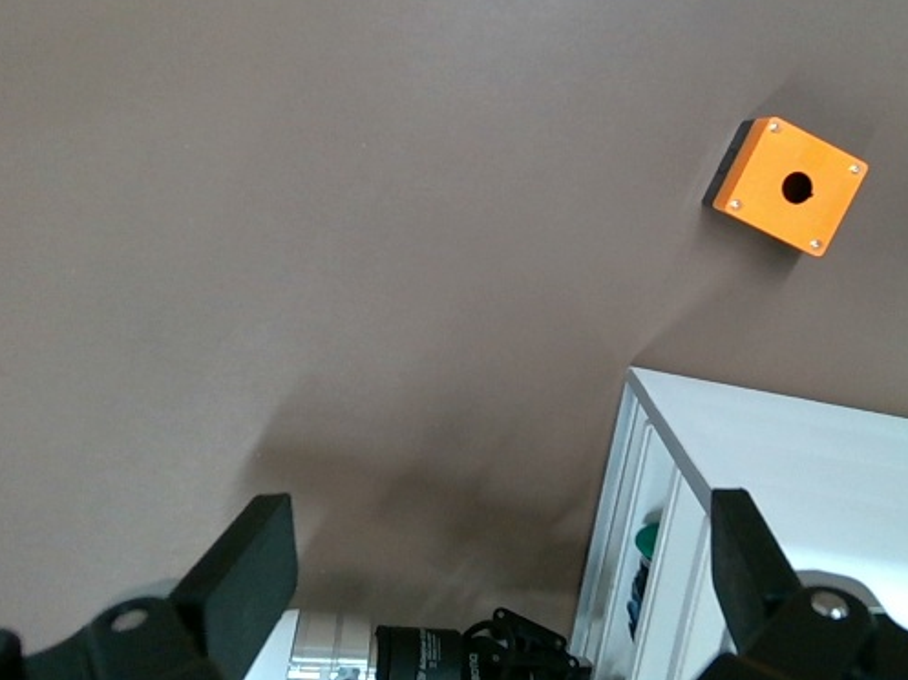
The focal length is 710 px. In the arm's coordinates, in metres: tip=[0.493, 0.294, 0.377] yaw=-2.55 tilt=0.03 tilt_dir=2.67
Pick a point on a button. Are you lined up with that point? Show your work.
Button: at (647, 538)
Where the gripper would land: (522, 254)
Gap right in the image ≈ 0.076 m
Gap up in the image ≈ -0.161 m
Image right, in the arm's axes = (cos(yaw), sin(yaw)) = (cos(-2.55), sin(-2.55)) = (-0.830, -0.558)
Image up, in the arm's axes = (-sin(yaw), cos(yaw)) = (0.558, -0.830)
Move = gap right × image right + gap up × image up = 0.076 × (-0.830, -0.558) + (-0.161) × (0.558, -0.830) = (-0.153, 0.091) m
Target = tip + move = (0.493, 0.294) + (-0.153, 0.091) = (0.340, 0.385) m
Distance to move = √((-0.153)² + 0.091²) = 0.178 m
Lined up (within 0.02 m)? 0.178 ≥ 0.02, so no
